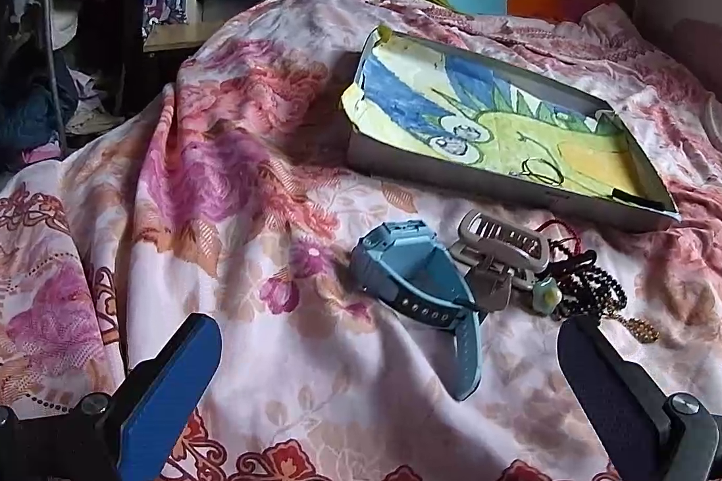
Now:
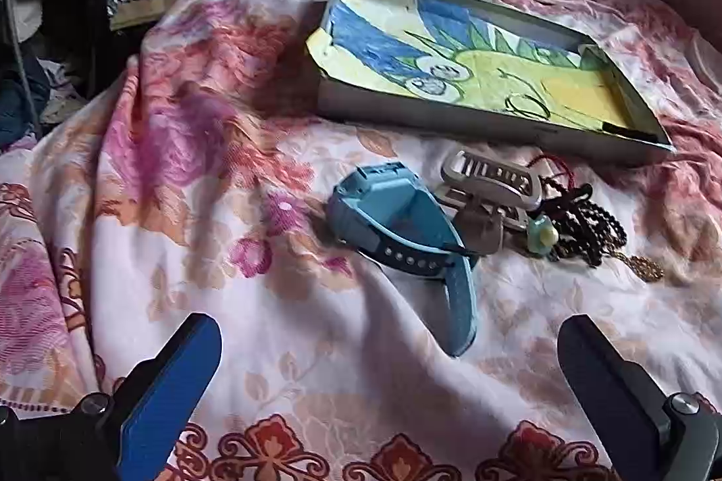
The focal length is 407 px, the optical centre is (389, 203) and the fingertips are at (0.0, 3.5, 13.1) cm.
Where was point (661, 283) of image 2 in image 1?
[655, 345]
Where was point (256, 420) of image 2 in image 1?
[274, 443]
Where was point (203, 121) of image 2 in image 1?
[237, 161]
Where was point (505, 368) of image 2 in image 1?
[504, 413]
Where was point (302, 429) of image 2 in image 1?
[315, 454]
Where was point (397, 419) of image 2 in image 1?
[403, 452]
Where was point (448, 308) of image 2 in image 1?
[455, 357]
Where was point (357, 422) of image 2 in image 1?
[366, 452]
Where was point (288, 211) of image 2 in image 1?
[316, 257]
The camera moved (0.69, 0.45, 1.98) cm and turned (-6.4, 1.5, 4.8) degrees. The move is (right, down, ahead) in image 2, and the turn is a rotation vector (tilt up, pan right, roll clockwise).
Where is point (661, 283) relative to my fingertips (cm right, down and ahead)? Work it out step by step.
Same point in image 1: (655, 345)
Lens distortion: too large to triangulate
Estimated depth ≈ 23.0 cm
Right of the camera ≈ 18.7 cm
Down from the camera ≈ 5.5 cm
From the fingertips = (right, down, depth) − fingertips = (18.7, 5.5, 23.0) − (0.0, 3.5, 13.1) = (18.7, 2.0, 9.9) cm
Between the fingers? no
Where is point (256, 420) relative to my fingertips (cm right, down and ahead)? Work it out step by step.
Same point in image 1: (274, 443)
Lens distortion: too large to triangulate
Estimated depth ≈ 13.8 cm
Right of the camera ≈ -5.3 cm
Down from the camera ≈ 8.6 cm
From the fingertips = (right, down, depth) − fingertips = (-5.3, 8.6, 13.8) − (0.0, 3.5, 13.1) = (-5.3, 5.1, 0.7) cm
Between the fingers? no
